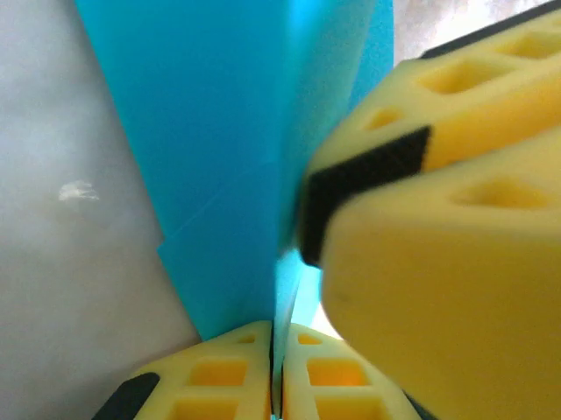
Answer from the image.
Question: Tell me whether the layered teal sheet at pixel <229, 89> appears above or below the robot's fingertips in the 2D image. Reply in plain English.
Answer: The layered teal sheet at pixel <229, 89> appears above the robot's fingertips in the 2D image.

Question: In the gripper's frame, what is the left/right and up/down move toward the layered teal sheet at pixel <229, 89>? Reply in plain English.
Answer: I'd say 0.8 cm left and 6.6 cm up.

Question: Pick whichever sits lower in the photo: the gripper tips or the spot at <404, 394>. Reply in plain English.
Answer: In the photo, the spot at <404, 394> appears lower than the gripper tips.

